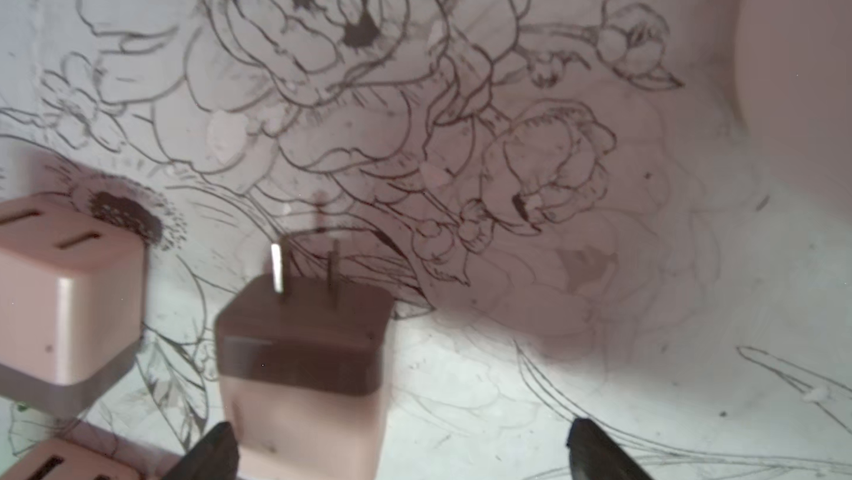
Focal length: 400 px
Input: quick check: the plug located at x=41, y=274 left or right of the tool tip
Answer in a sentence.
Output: Horizontally, the plug located at x=41, y=274 is offset from the gripper to the left.
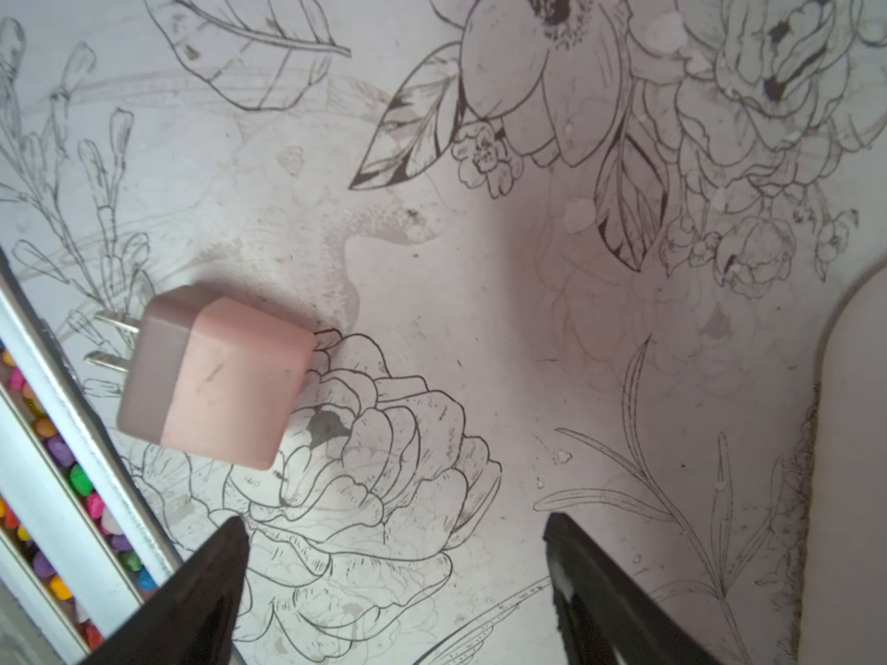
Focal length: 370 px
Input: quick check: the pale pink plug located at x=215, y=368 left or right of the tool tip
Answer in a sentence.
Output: Horizontally, the pale pink plug located at x=215, y=368 is offset from the gripper to the left.
